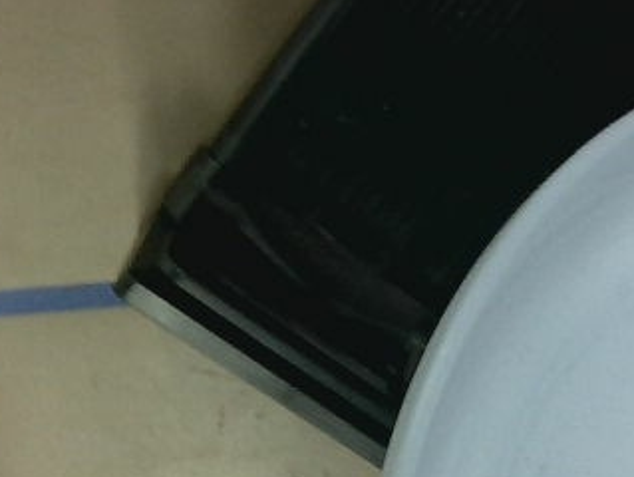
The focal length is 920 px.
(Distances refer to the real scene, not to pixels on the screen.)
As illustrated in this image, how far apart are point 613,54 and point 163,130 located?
0.153 metres

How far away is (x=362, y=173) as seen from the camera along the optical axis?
31.4 cm

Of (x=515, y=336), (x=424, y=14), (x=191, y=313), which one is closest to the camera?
(x=515, y=336)

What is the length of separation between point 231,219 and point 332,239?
0.116 feet

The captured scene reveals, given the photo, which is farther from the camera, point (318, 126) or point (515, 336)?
point (318, 126)

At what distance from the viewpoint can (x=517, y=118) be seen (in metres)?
0.314

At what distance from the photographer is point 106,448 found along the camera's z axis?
0.343 meters

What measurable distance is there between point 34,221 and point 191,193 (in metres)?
0.060

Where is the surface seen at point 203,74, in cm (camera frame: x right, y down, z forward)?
(-3.8, -5.5, 31.6)

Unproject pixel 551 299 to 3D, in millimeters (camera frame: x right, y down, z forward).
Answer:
(44, 11, 174)

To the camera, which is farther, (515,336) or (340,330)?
(340,330)

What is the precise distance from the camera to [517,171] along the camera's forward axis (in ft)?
1.044

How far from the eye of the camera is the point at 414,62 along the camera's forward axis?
0.307 metres

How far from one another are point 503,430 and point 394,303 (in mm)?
147

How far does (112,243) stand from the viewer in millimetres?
326

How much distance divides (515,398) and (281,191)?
152mm

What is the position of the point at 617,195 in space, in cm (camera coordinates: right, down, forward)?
(5.5, -0.8, 17.1)

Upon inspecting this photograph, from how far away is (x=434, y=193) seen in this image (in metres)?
0.317

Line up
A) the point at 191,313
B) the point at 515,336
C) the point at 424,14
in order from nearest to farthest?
the point at 515,336 → the point at 191,313 → the point at 424,14

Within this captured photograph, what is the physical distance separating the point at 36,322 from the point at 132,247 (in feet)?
0.147

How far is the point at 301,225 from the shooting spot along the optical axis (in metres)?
0.311

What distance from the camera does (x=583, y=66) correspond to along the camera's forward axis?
31.3cm

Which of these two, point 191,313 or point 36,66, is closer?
point 191,313
